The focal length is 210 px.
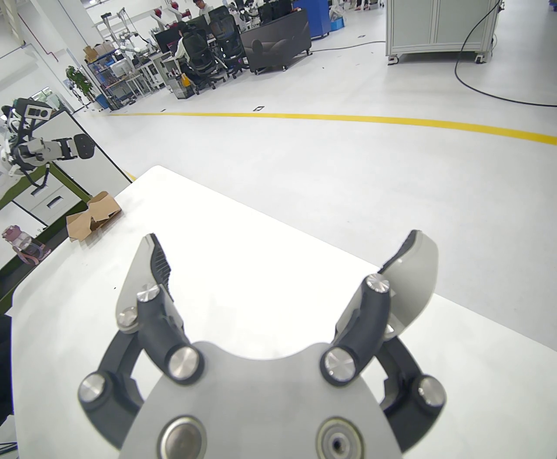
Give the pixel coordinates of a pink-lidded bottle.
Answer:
(21, 246)

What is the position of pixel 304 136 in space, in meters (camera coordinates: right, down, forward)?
(0.260, -0.719, 1.785)

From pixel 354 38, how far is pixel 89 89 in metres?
5.01

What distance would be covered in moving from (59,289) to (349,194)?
1264 millimetres

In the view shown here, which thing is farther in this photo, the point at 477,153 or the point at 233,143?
the point at 233,143

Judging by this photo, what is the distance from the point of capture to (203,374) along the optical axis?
0.06 metres

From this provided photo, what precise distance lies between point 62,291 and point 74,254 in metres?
0.12

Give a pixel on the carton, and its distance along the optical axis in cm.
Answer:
[91,216], 56.7 cm

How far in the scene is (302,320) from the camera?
0.27 m

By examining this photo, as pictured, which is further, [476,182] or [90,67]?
[90,67]

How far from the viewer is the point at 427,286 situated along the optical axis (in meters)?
0.07

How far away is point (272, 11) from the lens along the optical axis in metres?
2.67

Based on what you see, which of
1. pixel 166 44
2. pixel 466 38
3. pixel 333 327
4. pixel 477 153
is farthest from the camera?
pixel 166 44

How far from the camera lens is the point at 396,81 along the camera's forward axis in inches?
78.96

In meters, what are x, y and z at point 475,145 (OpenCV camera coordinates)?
(1.219, -0.448, 1.160)

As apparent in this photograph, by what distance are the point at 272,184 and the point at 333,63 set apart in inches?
104.02

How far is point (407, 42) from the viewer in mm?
2086

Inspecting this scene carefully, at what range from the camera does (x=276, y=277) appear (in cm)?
32.4

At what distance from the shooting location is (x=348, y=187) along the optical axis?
1.25 meters
